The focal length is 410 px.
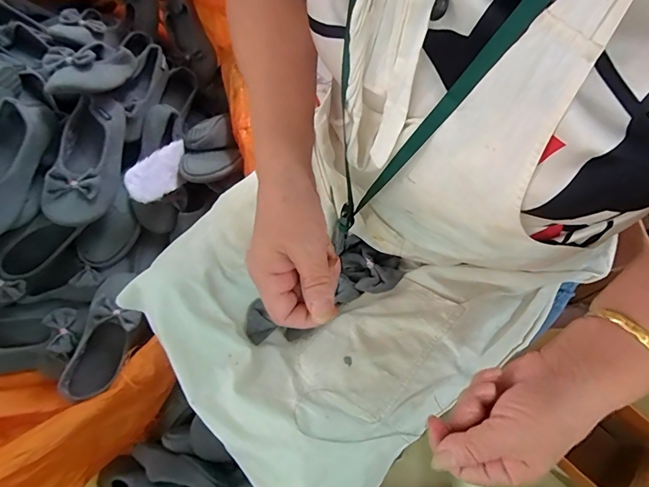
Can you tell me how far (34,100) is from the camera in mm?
698

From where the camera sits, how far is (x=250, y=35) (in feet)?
1.10

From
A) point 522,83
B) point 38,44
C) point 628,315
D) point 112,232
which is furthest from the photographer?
point 38,44

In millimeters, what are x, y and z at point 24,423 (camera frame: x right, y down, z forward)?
(-569, 344, 820)

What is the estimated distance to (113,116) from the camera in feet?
2.37

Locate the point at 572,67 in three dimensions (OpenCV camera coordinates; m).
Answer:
(0.102, -0.072, 0.160)

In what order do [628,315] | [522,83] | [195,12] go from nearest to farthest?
[522,83] < [628,315] < [195,12]

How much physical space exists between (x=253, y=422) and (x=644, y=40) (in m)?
0.40

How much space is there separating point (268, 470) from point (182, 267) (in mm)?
220

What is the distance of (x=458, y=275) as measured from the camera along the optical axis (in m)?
0.41

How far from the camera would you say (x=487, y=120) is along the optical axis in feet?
0.68

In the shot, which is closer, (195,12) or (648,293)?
(648,293)

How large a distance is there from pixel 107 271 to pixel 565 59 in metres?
0.77

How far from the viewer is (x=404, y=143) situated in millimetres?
266

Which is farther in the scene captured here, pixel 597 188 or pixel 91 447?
pixel 91 447

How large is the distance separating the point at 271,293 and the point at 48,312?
61.1cm

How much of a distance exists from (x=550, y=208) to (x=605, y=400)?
14.4 cm

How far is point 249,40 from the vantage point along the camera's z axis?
0.34 meters

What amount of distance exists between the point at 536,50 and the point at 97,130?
749 millimetres

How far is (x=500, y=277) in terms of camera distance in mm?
394

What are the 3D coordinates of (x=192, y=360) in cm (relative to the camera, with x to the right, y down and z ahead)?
(-13.2, 11.9, 42.5)

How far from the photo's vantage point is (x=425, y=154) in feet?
0.85

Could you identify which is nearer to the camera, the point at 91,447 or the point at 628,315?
the point at 628,315
